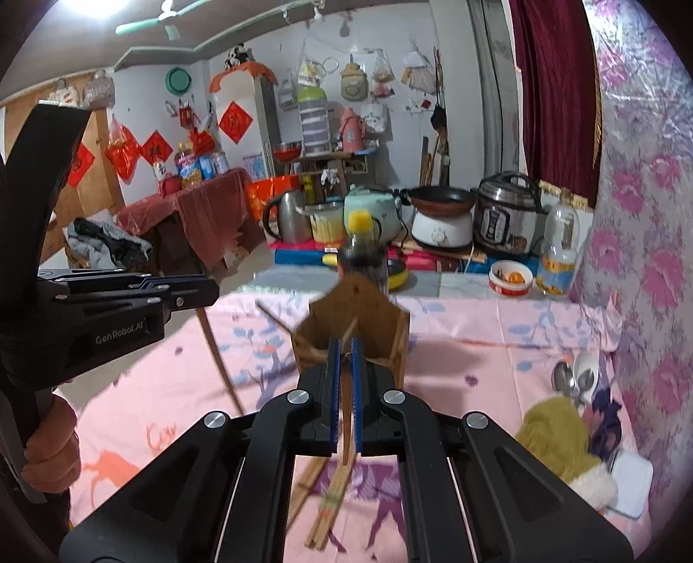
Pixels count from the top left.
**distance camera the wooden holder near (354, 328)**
0.35 meters

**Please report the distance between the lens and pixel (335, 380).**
0.09 meters

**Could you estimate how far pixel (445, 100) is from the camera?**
1.65 meters

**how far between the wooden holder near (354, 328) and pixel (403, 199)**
0.72 meters

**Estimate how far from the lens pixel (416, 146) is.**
2.08 meters

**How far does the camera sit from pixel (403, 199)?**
0.94 meters

